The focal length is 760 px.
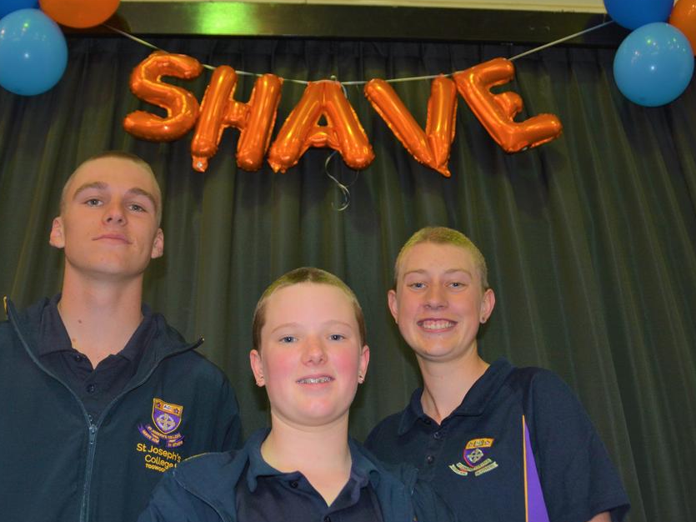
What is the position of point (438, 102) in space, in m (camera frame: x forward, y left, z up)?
(2.76, -0.33, 0.57)

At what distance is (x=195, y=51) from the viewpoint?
3037mm

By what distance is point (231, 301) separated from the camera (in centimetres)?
267

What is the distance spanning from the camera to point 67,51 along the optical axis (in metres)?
2.95

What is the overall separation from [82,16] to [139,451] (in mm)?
1694

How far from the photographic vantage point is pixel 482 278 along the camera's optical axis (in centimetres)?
198

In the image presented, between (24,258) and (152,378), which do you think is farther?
(24,258)

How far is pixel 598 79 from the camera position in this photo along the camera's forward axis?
3166 mm

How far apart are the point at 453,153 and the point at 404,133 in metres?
0.31

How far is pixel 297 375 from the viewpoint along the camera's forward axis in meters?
1.46

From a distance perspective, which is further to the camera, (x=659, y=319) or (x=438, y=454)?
(x=659, y=319)

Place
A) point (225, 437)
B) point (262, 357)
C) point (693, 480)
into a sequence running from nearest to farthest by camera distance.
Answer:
point (262, 357), point (225, 437), point (693, 480)

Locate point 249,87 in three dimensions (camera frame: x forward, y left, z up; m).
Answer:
(2.99, 0.39, 0.69)

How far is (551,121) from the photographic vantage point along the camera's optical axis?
2729mm

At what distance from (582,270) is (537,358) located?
38cm

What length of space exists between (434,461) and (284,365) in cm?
49

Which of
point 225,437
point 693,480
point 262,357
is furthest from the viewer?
point 693,480

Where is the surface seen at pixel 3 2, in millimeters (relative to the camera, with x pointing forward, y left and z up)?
(2632, 1213, 909)

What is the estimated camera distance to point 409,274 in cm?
195

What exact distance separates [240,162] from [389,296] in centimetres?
89

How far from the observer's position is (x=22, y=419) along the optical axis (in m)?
1.66

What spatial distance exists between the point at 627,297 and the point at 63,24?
2260mm
